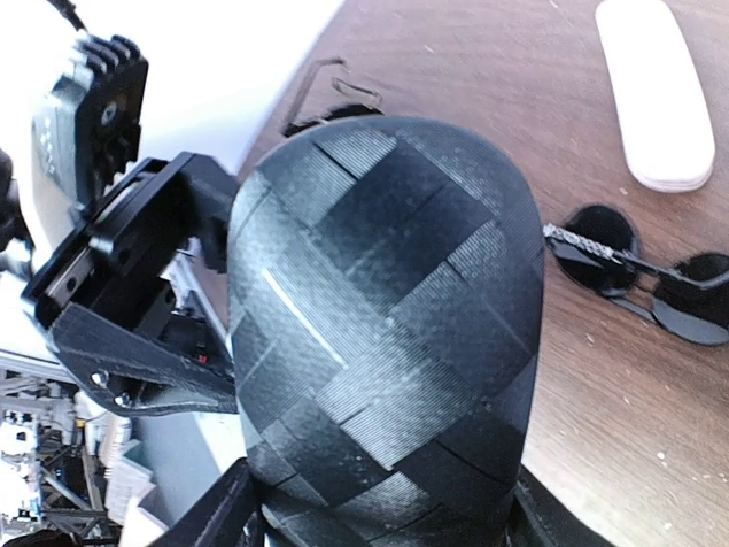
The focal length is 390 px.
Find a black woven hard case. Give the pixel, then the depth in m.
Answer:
(382, 343), 0.060 m

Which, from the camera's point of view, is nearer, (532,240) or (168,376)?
(532,240)

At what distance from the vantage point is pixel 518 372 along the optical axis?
0.199 feet

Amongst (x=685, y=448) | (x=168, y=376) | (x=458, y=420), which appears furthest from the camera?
(x=685, y=448)

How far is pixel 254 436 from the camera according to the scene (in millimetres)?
72

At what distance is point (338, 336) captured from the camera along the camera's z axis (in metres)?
0.06

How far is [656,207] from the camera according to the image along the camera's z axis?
197 mm

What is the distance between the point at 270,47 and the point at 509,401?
0.65m

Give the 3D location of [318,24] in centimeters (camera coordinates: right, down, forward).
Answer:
(-8.0, -42.6, 57.3)

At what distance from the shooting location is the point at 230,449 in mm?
407

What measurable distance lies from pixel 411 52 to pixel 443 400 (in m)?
0.43

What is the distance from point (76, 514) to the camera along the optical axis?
2117mm

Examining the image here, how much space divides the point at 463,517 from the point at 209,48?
2.126ft

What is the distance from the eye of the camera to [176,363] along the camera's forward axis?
121 millimetres

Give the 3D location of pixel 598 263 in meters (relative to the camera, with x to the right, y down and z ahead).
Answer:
(0.142, -0.006, 0.207)

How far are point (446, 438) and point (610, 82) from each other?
30.0 cm

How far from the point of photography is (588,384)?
203 mm

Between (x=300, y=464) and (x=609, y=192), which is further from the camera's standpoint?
(x=609, y=192)
